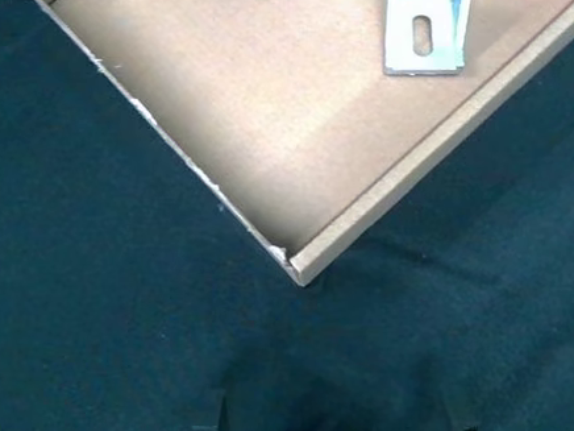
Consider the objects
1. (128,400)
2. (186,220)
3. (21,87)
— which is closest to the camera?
(128,400)

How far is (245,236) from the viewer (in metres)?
0.230

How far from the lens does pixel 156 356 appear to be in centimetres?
21.8

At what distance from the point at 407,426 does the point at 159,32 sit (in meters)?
0.215

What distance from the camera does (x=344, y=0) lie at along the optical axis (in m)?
0.258

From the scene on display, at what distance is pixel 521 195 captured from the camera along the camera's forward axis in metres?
0.227

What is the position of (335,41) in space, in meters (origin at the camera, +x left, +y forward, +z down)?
(-0.023, 0.252, -0.083)

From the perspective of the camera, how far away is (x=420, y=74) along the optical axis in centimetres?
24.3

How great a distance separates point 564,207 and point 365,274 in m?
0.092

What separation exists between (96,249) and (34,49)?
11.2 cm

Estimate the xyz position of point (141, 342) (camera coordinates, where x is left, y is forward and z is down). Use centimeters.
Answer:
(6.2, 22.0, 5.4)

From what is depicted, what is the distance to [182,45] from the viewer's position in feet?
0.843

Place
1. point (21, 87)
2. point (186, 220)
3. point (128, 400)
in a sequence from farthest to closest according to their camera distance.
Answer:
point (21, 87), point (186, 220), point (128, 400)

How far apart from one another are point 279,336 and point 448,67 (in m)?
0.142

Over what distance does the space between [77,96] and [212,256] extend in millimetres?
106

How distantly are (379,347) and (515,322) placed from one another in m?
0.057

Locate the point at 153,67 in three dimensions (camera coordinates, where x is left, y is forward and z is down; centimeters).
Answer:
(6.5, 25.5, -7.1)

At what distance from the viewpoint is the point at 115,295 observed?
8.90 inches

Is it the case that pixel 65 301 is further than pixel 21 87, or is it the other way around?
pixel 21 87

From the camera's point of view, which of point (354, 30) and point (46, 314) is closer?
point (46, 314)

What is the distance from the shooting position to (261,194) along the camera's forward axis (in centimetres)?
23.3

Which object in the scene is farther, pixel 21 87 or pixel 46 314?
pixel 21 87

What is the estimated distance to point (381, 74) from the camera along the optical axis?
0.245 meters
